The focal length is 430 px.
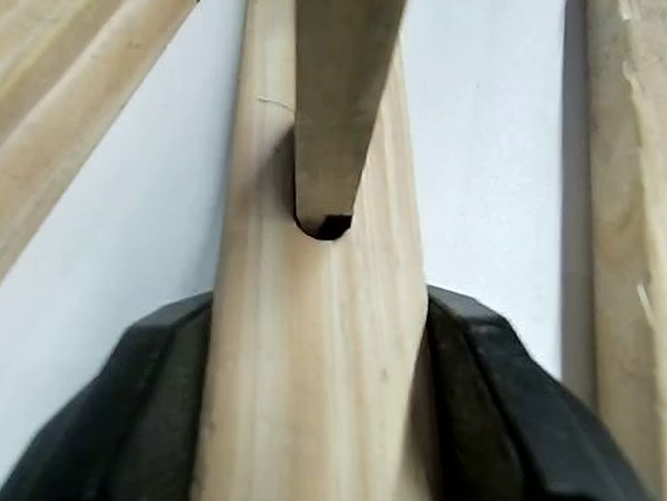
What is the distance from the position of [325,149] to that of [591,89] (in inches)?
4.72

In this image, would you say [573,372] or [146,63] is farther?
[146,63]

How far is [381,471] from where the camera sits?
0.230 ft

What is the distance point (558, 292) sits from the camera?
4.39 inches

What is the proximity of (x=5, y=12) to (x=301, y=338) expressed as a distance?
4.99 inches

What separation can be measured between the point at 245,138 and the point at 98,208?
5.1 centimetres

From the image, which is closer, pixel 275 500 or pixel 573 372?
pixel 275 500

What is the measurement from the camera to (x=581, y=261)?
0.116 metres

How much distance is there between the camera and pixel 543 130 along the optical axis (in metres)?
0.136

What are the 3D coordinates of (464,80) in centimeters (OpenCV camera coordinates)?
(4.3, -5.6, 14.4)

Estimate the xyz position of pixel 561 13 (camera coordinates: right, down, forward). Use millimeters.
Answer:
(84, -88, 160)

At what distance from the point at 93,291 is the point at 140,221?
0.021 metres

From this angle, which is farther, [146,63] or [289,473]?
[146,63]

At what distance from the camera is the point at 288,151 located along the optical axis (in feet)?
0.303

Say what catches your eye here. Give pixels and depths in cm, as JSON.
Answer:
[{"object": "leg", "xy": [312, 347], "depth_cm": 7.6}]

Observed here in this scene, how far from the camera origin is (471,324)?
71mm

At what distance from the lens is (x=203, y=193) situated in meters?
0.120

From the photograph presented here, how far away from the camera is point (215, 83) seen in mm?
139
